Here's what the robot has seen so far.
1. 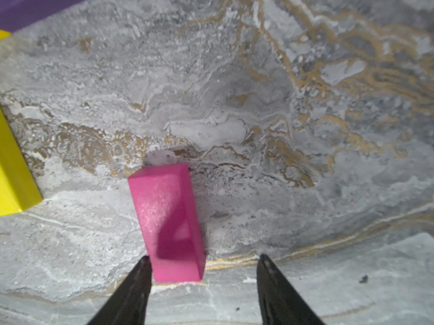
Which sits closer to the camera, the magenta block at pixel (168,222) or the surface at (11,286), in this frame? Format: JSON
{"value": "magenta block at pixel (168,222)"}
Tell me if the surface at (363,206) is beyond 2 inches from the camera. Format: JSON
{"value": true}
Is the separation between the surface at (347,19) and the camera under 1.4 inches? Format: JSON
{"value": false}
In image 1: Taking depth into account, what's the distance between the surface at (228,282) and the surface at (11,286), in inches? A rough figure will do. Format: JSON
{"value_in": 7}
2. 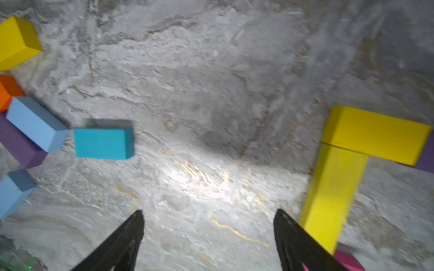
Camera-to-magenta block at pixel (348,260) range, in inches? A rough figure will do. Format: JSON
{"value_in": 6}
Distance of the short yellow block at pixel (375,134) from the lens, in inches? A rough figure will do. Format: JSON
{"value_in": 5}
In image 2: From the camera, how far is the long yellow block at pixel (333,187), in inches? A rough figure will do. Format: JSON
{"value_in": 5}
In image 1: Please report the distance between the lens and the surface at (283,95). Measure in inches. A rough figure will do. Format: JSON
{"value_in": 4}
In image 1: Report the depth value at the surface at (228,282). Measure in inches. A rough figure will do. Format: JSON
{"value_in": 5}
